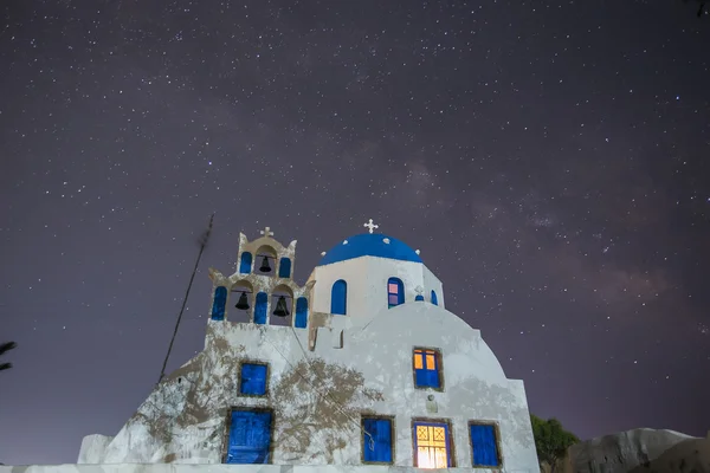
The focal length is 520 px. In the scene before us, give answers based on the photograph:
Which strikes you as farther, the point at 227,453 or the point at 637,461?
the point at 637,461

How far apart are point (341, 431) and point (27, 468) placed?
10158mm

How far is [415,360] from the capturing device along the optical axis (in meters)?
22.1

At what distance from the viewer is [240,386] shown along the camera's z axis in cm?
1989

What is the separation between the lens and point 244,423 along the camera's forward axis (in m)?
19.3

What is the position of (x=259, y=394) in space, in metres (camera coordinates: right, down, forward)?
(-3.61, 5.99, 19.88)

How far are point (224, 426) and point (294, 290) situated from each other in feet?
20.0

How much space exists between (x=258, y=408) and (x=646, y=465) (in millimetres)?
16853

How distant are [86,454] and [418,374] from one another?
12.7m

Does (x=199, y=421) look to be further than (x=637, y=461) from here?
No

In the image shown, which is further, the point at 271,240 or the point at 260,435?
the point at 271,240

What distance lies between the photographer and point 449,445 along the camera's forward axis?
20.7 metres

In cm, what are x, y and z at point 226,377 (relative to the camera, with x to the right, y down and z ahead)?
(-485, 534, 1980)

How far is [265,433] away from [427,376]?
6.97 metres

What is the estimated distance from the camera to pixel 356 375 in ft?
69.2

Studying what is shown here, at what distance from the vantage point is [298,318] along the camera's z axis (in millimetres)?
22016

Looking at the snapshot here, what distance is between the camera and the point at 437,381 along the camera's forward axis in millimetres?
21844

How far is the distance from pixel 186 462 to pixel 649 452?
19229 millimetres

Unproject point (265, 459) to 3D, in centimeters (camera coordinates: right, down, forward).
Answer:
(-321, 801, 1883)

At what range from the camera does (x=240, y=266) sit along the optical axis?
22.5 m

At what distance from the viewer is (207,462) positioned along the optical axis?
18.3 meters
